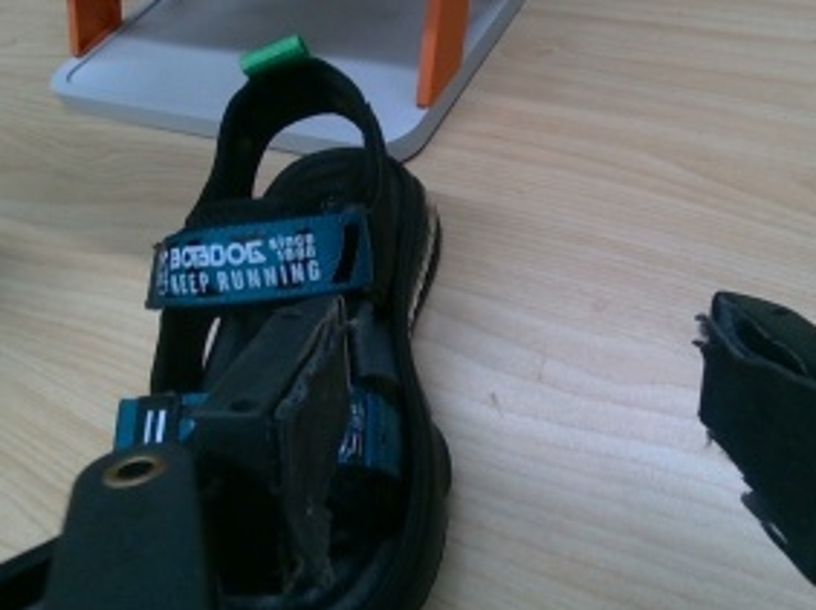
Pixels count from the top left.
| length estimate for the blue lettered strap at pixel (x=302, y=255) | 5.8cm |
